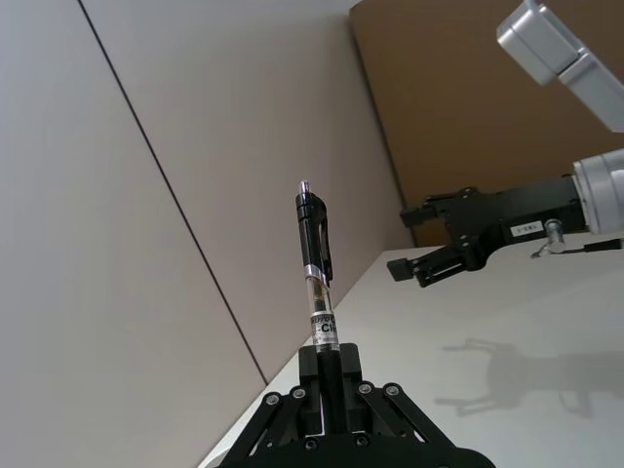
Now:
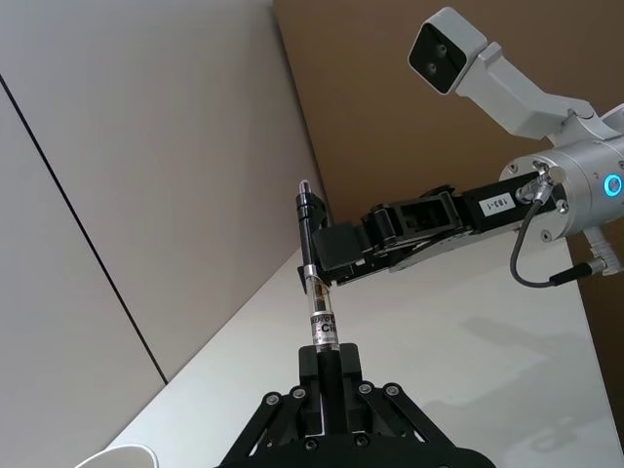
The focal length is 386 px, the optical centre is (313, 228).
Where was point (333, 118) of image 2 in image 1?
[413, 125]
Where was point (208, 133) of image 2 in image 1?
[296, 147]
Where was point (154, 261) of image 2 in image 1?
[254, 270]
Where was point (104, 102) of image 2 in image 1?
[211, 127]
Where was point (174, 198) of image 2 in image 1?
[269, 211]
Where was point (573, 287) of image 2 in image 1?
out of view
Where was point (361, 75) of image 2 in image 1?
[441, 81]
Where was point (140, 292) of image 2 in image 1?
[243, 299]
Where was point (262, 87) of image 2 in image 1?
[342, 99]
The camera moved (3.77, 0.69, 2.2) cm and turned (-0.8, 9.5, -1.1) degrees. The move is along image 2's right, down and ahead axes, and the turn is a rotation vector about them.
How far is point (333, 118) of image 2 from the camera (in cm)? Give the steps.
In image 1: (413, 125)
Lens distortion: small
Without the rotation = (413, 125) rotated by (0.8, -9.5, 1.1) degrees = (349, 124)
Shift in x = 349 - 333 = 16 px
Pixels from centre = 349 - 313 = 36 px
Depth = (focal length * move right - pixels from centre * move ahead) / shift = (386 * 3.77 - 36 * 2.2) / 16 = (1455.22 - 79.2) / 16 = 1376.02 / 16 = 86.0 cm
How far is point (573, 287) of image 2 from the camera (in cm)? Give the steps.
In image 1: out of view, so can't triangulate
Estimated depth: about 53.4 cm
